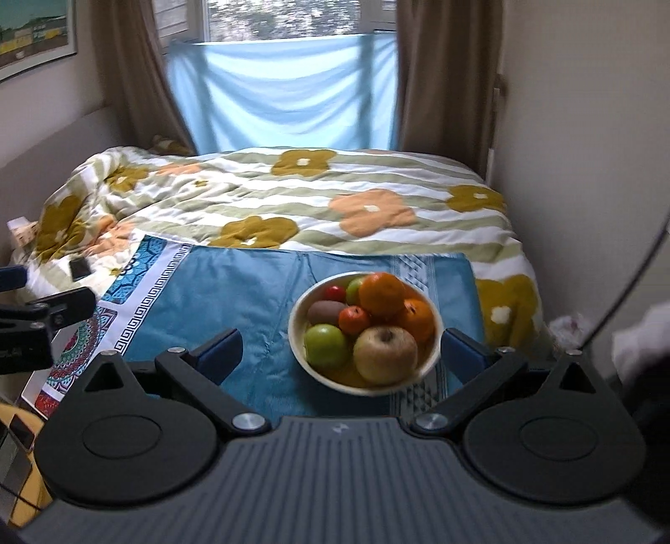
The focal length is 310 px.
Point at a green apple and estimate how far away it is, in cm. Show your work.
Position in the image: (326, 346)
Endpoints: (322, 324), (330, 368)
Size in pixels = sqrt((330 - 322)**2 + (368 - 324)**2) = 45 px
Real size ~ 5.4 cm
Distance = focal length * real size / size in pixels = 310 * 5.4 / 45 = 37.2 cm
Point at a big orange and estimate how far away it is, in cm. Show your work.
Position in the image: (380, 291)
Endpoints: (358, 292), (404, 298)
Size in pixels = sqrt((404 - 358)**2 + (298 - 292)**2) = 46 px
Real size ~ 5.6 cm
Distance = focal length * real size / size in pixels = 310 * 5.6 / 46 = 37.7 cm
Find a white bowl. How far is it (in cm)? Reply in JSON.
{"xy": [429, 355], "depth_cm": 36.2}
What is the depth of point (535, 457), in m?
0.040
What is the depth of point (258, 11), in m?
1.232
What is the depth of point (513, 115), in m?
1.111
